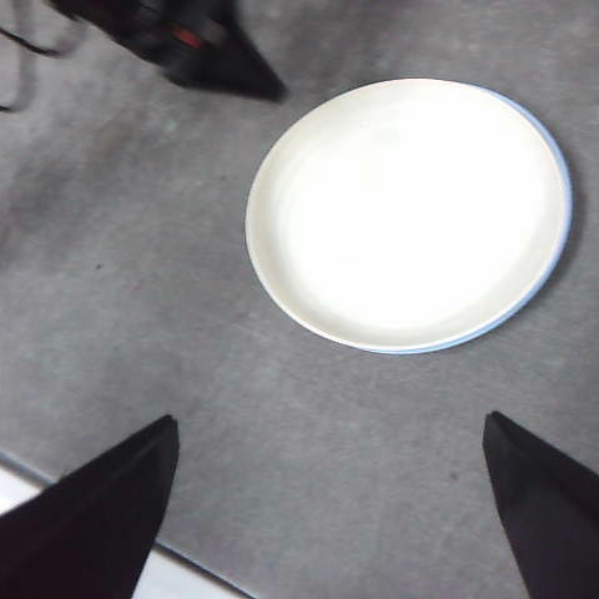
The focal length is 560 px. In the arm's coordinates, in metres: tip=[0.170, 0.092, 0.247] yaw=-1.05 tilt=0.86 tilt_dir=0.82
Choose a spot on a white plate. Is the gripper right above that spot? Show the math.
White plate: at (408, 212)
Where the gripper would land: (455, 513)
Gap right in the image: about -0.014 m
Gap up in the image: about 0.196 m
Image right, in the arm's axes = (cos(yaw), sin(yaw)) = (cos(-1.05), sin(-1.05)) = (0.498, -0.867)
Image up, in the arm's axes = (-sin(yaw), cos(yaw)) = (0.867, 0.498)
Move = gap right * image right + gap up * image up = -0.014 * (0.498, -0.867) + 0.196 * (0.867, 0.498) = (0.163, 0.110) m
Target = tip + move = (0.170, 0.092) + (0.163, 0.110) = (0.333, 0.202) m
Distance to move = sqrt(0.163^2 + 0.110^2) = 0.197 m
Lined up (within 0.02 m)? 0.197 >= 0.02, so no
